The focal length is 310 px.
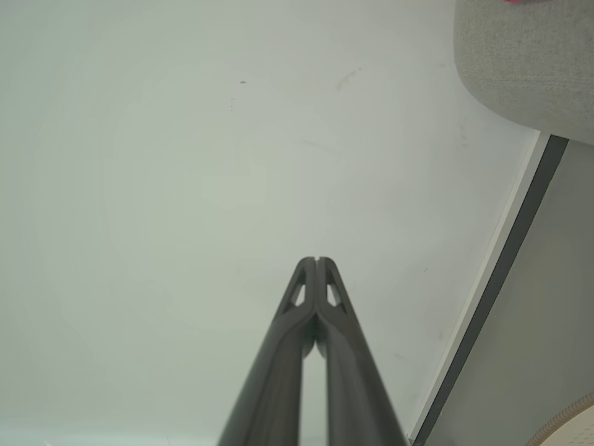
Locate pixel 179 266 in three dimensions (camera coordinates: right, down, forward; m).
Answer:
(-0.252, 0.092, 0.653)

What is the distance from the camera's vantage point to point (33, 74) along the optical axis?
508mm

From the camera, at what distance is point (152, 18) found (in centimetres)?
47.7

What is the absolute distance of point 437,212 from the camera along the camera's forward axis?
584mm

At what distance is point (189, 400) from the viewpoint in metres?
0.828

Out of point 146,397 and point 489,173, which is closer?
point 489,173

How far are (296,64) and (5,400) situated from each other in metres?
1.212

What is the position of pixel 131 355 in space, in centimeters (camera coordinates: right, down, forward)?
(-42.3, 33.8, 76.3)

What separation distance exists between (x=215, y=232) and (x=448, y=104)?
1.605ft

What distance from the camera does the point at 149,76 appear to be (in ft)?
1.673

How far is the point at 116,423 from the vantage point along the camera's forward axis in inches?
34.57

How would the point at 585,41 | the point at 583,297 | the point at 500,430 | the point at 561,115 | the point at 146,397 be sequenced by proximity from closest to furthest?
the point at 585,41
the point at 561,115
the point at 583,297
the point at 500,430
the point at 146,397

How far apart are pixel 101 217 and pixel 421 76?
0.639m

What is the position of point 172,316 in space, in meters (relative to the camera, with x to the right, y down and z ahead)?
(-0.294, 0.219, 0.710)

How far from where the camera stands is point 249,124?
0.535 m

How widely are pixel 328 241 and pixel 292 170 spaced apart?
0.531 ft

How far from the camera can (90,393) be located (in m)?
0.826

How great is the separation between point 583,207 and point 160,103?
750 mm

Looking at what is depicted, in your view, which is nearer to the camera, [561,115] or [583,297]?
[561,115]

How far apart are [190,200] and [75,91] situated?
0.799 ft

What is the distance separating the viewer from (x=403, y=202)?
57.9 centimetres

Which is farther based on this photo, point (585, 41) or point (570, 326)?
point (570, 326)

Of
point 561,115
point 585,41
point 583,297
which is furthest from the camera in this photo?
point 583,297
